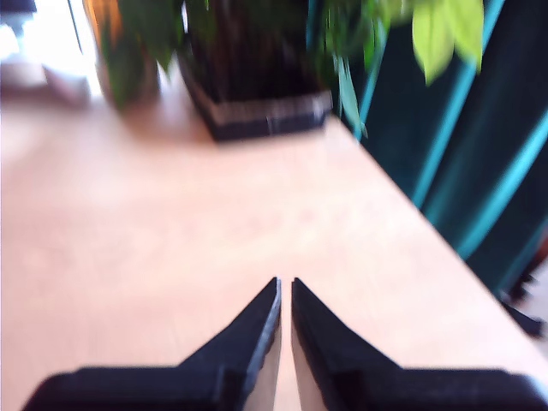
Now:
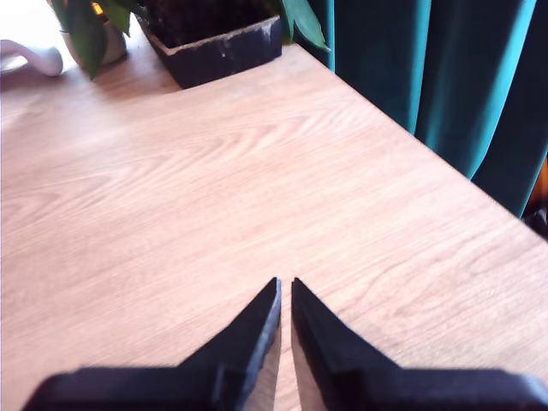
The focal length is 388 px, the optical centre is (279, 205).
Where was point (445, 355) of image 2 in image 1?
out of view
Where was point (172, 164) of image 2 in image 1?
[205, 238]
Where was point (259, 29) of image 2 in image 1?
[310, 102]
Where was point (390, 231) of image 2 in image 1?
hidden
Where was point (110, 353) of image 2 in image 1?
out of view
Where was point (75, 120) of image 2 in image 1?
[98, 160]
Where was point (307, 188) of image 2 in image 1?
[355, 299]
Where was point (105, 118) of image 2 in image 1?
[132, 164]
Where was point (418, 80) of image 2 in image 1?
[434, 162]
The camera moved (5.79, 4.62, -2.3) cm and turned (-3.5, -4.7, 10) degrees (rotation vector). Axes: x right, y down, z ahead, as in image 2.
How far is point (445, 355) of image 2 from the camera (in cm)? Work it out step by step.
Same point in image 1: out of view, so can't triangulate
Estimated depth: about 18.3 cm
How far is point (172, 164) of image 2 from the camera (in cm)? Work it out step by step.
Same point in image 1: (205, 238)
Lens distortion: small
Without the rotation = (205, 238) rotated by (3.5, 4.7, -10) degrees = (242, 223)
Parallax in x = 242 - 172 = 70 px
Pixels from centre = 242 - 279 = -37 px
Depth = (focal length * move right - pixels from centre * move ahead) / parallax = (388 * 5.79 - (-37) * (-2.3)) / 70 = (2246.52 - 85.1) / 70 = 2161.42 / 70 = 30.9 cm
